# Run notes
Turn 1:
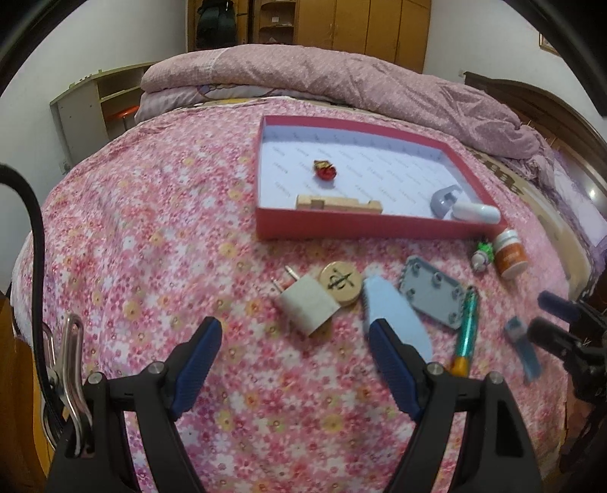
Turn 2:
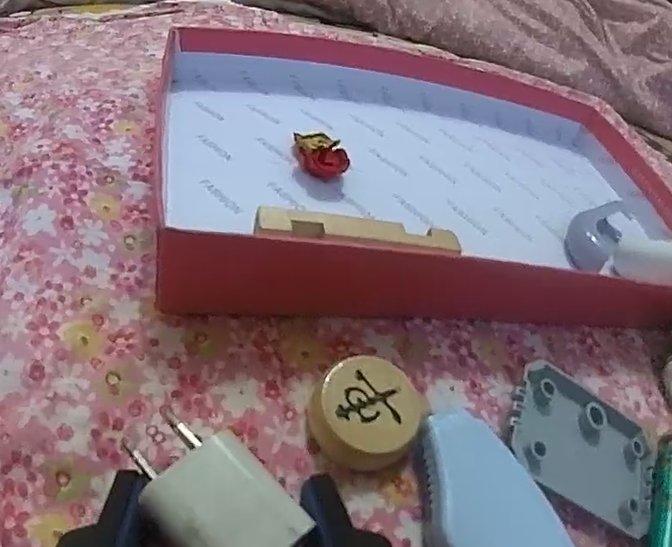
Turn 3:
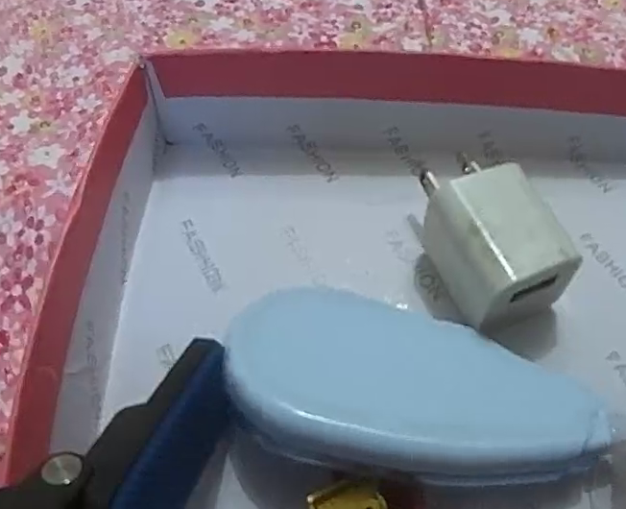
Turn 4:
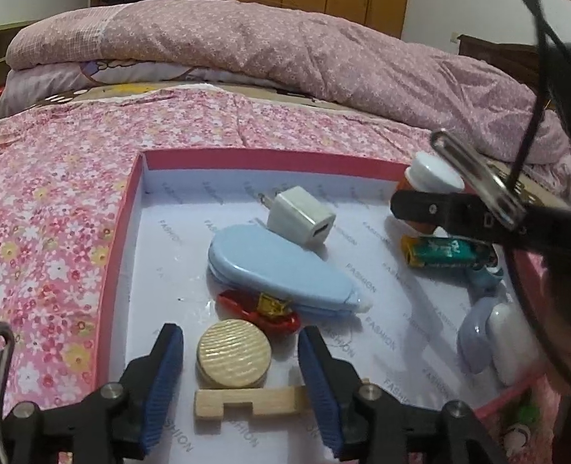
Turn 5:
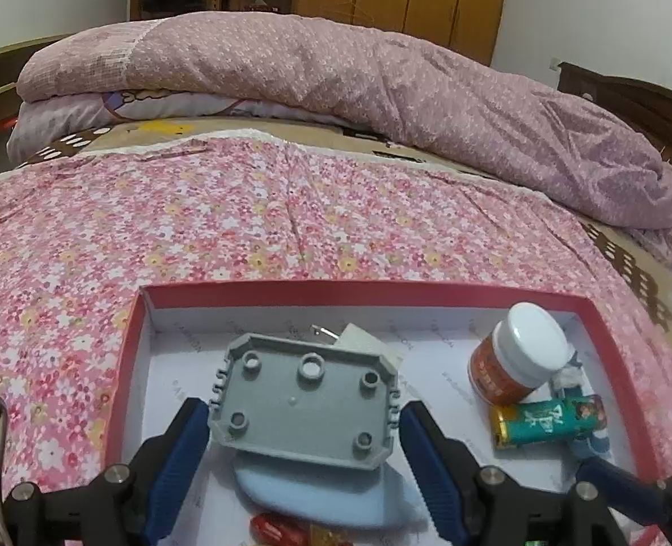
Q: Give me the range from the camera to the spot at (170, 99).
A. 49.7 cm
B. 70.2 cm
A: A.
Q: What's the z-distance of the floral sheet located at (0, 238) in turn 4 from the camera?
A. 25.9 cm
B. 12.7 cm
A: B.
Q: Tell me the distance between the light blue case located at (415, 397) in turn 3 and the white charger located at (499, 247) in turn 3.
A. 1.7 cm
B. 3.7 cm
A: B.
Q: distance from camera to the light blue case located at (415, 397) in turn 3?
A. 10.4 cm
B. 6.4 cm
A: A.
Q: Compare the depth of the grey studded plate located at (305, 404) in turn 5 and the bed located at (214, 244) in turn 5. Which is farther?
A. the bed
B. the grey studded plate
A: A.
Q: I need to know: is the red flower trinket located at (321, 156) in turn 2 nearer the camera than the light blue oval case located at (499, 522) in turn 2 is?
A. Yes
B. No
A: B.
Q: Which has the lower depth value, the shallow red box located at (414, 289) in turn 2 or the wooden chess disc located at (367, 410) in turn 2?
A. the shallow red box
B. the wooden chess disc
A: B.
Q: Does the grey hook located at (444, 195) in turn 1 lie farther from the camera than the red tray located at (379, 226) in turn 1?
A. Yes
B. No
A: A.
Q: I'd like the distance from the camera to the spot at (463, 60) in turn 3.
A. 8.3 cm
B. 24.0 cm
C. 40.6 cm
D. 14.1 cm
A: D.
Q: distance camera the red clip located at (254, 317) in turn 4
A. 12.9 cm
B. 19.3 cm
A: A.
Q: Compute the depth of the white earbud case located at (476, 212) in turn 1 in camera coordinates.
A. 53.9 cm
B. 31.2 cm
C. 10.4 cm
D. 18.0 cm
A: D.
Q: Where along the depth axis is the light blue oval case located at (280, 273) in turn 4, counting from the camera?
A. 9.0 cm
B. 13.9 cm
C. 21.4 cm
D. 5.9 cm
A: B.
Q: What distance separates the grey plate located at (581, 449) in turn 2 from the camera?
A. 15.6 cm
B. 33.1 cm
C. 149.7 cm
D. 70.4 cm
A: A.
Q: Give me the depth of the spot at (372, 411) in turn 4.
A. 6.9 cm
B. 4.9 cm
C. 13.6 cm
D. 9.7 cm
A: A.
